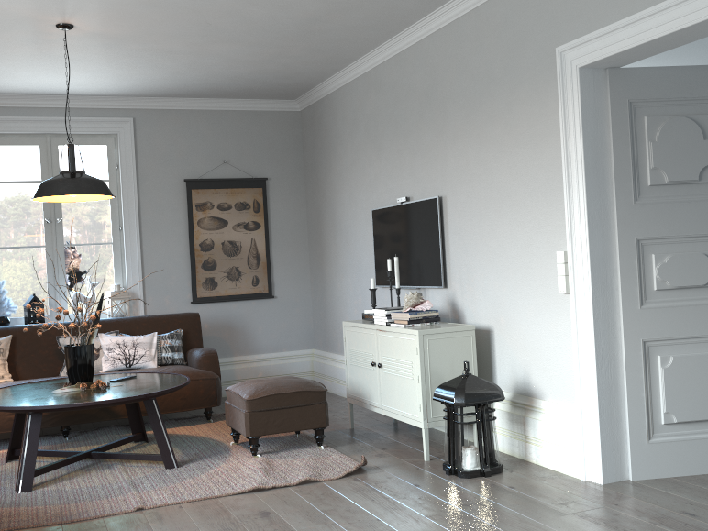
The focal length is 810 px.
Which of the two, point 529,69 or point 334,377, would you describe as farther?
point 334,377

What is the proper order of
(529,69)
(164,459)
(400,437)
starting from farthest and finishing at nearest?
(400,437) > (164,459) > (529,69)

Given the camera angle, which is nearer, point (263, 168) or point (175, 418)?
point (175, 418)

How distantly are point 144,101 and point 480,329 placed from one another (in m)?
3.88

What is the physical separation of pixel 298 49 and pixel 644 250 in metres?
2.98

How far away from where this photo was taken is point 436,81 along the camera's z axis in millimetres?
5389

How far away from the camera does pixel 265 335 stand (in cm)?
764

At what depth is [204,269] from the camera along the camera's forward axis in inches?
291

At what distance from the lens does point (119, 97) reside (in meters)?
7.07

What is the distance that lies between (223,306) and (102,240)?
124 cm

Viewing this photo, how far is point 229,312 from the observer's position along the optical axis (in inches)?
296

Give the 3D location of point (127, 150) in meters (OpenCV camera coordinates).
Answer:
(-2.01, -1.02, 7.15)

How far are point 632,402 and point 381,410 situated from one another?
167 centimetres

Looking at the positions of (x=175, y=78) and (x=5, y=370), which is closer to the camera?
(x=5, y=370)

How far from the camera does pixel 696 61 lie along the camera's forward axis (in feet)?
23.6

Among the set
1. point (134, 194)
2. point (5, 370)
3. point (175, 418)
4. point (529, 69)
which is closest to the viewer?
point (529, 69)

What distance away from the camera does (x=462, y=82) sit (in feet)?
16.7

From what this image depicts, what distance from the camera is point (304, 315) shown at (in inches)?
307

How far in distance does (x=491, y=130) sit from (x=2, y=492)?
345 centimetres

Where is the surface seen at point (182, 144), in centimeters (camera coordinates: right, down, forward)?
(-157, -110, 736)

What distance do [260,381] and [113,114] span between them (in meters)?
3.22

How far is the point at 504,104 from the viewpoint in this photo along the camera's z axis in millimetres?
4681

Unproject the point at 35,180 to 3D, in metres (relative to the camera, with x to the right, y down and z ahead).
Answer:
(-2.74, -0.73, 6.91)
